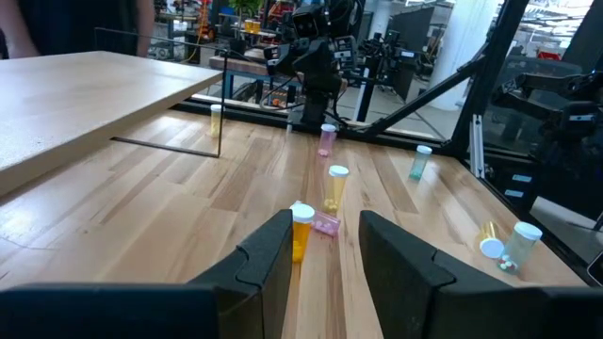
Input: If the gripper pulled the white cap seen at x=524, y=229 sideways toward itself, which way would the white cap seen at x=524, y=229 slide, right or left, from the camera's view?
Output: left
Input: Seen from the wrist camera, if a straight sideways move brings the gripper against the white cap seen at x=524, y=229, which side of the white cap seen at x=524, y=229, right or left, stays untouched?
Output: right
